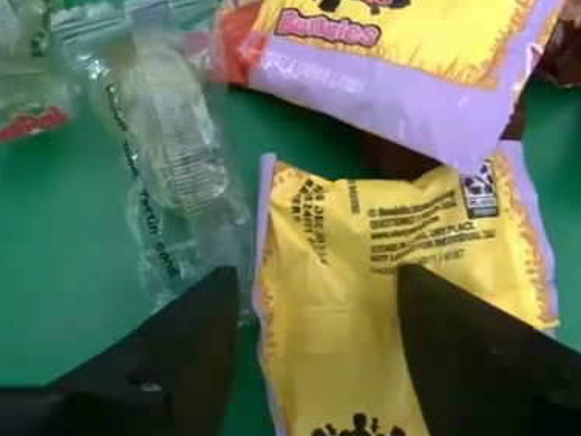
how far is the point at 115,149 from the yellow packet at 349,323 in real life
Answer in cm. No need to be exact. Don't use digits.
=> seven centimetres
Is the point at 115,149 or is the yellow packet at 349,323 the farther one from the camera?
=> the point at 115,149
What's the depth to the point at 163,350? Answer in cm. No need to be exact. Don't use digits.
=> seven centimetres
Depth reading at the point at 246,101? Answer in cm. No need to be exact. Don't use digits.
=> twelve centimetres
How far from the camera would you say the point at 541,272 is? Answer in cm. No need to be exact. Don't use digits.
=> eleven centimetres
